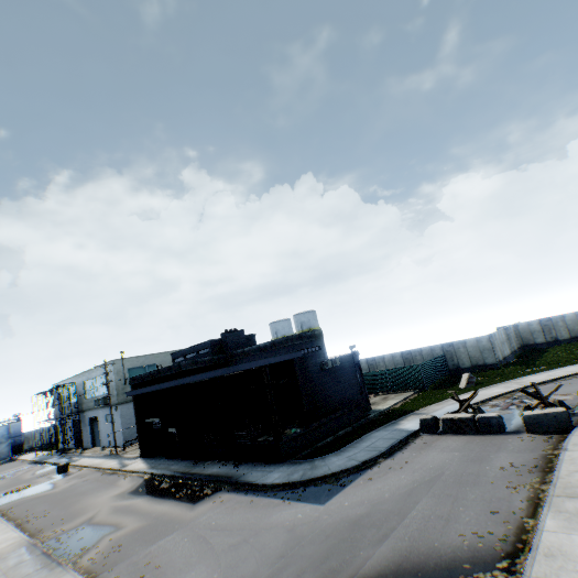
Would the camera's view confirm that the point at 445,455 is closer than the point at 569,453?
No

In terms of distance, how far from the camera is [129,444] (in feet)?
134

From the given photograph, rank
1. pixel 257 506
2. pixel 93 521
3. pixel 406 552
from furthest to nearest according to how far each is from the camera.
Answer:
pixel 93 521 → pixel 257 506 → pixel 406 552

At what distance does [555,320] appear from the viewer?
133ft

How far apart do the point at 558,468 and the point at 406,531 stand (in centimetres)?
583

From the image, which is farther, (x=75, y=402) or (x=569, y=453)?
(x=75, y=402)

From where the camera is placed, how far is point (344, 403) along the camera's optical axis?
26791mm

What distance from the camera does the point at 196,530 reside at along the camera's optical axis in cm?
1431

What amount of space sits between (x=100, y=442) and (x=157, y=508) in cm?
3418

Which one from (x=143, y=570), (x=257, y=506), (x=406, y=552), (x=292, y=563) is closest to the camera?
(x=406, y=552)

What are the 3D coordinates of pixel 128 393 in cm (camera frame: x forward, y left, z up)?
(3039, 1357, -907)

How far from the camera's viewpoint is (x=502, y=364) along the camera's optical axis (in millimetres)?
33359

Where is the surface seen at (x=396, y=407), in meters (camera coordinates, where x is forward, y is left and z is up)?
(27.89, -8.74, -9.72)

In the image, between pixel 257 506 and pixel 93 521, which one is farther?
pixel 93 521

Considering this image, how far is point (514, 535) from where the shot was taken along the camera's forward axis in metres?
9.04

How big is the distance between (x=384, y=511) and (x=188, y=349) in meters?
24.1

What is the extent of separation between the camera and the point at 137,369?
43.8 meters

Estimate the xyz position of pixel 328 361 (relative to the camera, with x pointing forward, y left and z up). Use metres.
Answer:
(26.28, -3.04, -5.61)

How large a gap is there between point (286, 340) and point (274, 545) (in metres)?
14.0

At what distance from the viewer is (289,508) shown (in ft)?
46.7

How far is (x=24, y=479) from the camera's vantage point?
120ft

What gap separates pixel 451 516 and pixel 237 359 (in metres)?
20.3

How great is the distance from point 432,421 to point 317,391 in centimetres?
831
